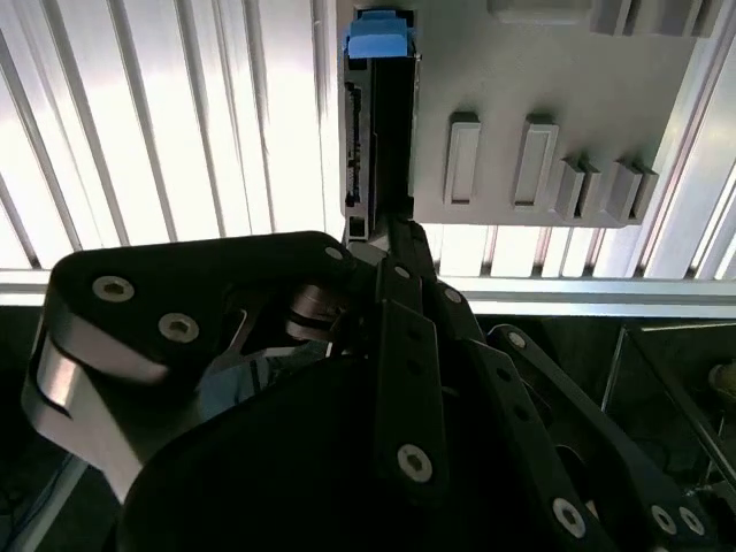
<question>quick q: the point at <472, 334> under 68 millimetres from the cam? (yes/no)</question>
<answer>No.</answer>
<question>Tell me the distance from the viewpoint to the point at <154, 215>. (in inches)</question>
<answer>13.2 inches from the camera.</answer>
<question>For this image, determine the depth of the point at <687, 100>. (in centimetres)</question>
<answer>The camera is 27.9 centimetres from the point at <687, 100>.</answer>
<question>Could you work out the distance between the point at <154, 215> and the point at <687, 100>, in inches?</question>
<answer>Best guess: 14.4 inches.</answer>
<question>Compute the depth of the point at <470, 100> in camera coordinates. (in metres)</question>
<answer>It's roughly 0.275 metres from the lens.</answer>
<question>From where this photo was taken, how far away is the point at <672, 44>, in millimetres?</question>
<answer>Somewhere near 256 millimetres.</answer>
